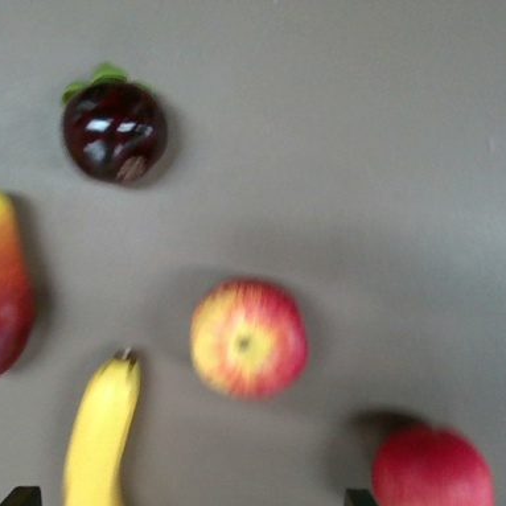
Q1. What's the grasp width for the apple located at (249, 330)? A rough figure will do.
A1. 7 cm

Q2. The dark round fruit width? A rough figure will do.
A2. 6 cm

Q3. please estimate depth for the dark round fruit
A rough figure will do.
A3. 28 cm

